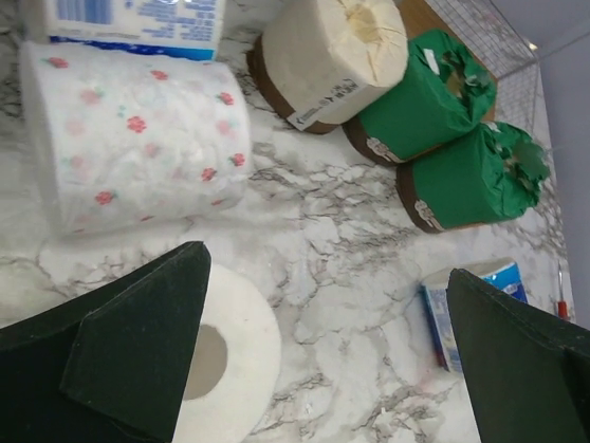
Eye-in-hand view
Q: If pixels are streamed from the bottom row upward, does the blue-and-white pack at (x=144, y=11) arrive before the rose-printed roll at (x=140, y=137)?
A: No.
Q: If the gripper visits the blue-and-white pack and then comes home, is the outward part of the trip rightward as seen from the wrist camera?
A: No.
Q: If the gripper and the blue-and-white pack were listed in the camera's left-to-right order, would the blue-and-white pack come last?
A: No.
